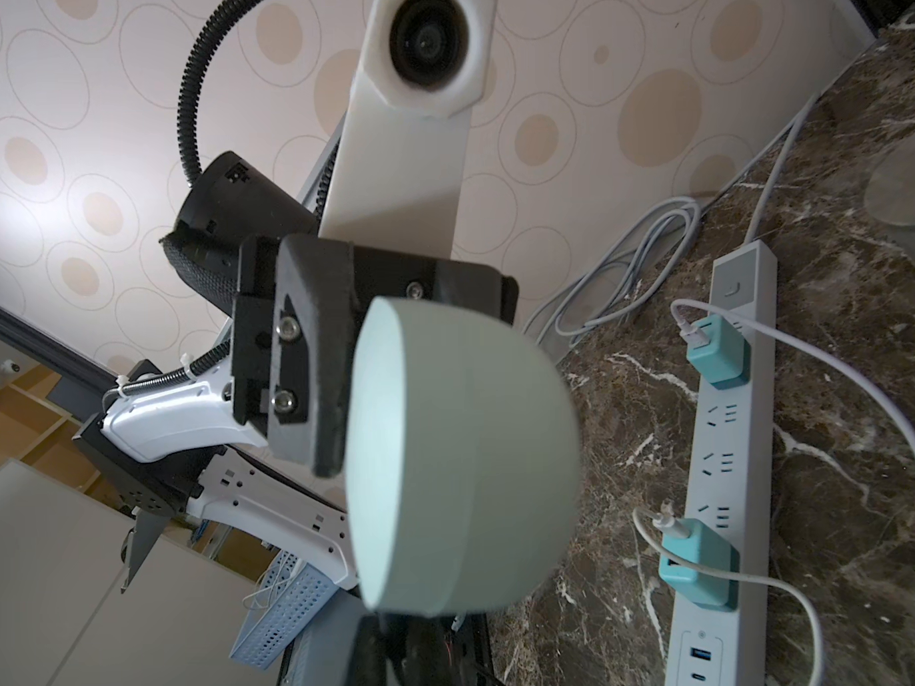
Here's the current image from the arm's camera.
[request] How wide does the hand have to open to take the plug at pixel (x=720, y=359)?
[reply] 0.044 m
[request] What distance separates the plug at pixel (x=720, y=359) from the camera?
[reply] 0.350 m
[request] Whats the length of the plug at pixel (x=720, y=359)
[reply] 0.062 m
